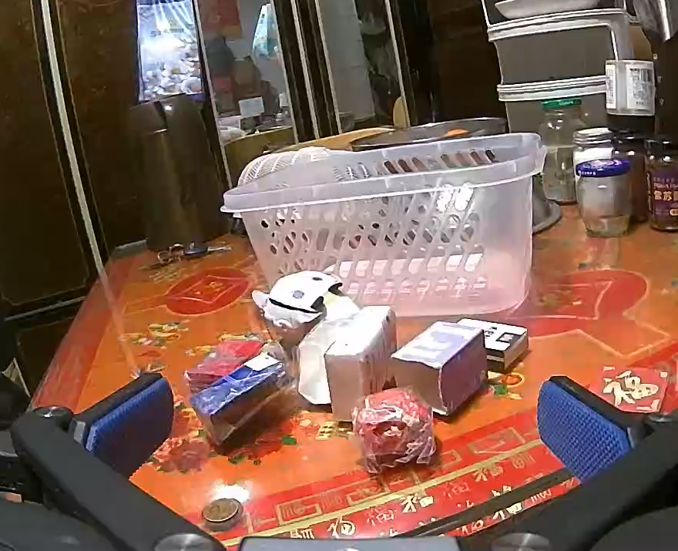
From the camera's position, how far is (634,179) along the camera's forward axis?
0.595 meters

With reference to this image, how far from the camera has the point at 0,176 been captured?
1.273 m

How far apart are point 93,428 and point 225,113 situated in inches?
56.32

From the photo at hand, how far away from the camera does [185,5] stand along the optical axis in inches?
50.44

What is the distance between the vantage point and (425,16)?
149.7cm

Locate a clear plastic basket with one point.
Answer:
(403, 230)

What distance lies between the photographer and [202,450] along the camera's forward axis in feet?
1.208

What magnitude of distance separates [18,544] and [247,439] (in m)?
0.333

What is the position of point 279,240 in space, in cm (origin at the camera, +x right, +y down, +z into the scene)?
(-5.4, -3.1, 52.1)

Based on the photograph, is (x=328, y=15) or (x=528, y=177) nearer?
(x=528, y=177)

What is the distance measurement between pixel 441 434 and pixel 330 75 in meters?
1.318

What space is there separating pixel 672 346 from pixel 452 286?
0.191m

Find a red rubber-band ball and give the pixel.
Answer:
(393, 427)

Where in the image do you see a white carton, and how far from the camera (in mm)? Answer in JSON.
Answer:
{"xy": [357, 361], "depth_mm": 346}

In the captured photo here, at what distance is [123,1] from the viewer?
125.7cm

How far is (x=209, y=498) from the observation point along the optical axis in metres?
0.319

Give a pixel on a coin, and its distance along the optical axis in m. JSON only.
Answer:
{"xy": [222, 513], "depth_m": 0.294}

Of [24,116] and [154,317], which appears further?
[24,116]

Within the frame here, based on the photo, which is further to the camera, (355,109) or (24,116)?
(355,109)

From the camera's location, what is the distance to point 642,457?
74 mm

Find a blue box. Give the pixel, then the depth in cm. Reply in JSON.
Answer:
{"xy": [241, 396], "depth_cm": 36.5}

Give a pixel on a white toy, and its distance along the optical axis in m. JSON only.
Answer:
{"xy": [303, 296], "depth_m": 0.465}

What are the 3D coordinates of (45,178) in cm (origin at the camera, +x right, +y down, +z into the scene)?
(-75.4, -23.9, 131.8)
